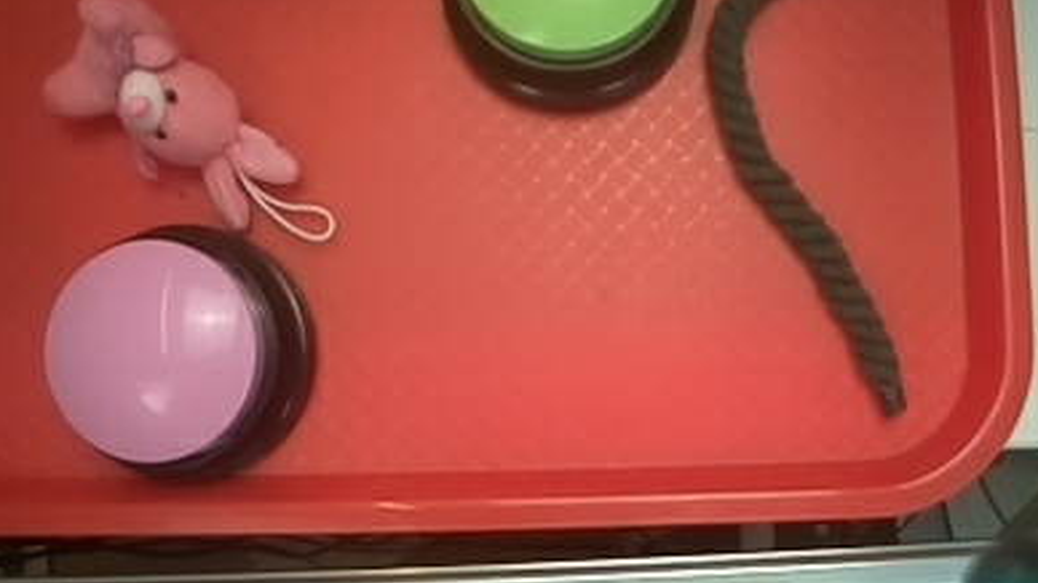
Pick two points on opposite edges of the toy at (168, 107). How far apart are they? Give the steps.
Physical size ~ 10.1 cm
Opposite edges: (79, 42), (335, 230)
Size in pixels = sqrt((335 - 79)**2 + (230 - 42)**2) = 318 px
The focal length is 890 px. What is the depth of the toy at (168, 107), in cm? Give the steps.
Distance = focal length * physical size / size in pixels = 890 * 10.1 / 318 = 28.3 cm
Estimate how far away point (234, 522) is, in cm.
28.9
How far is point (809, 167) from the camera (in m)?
0.310
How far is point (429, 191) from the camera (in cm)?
30.5
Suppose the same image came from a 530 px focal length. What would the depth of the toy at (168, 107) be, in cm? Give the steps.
Distance = focal length * physical size / size in pixels = 530 * 10.1 / 318 = 16.8 cm
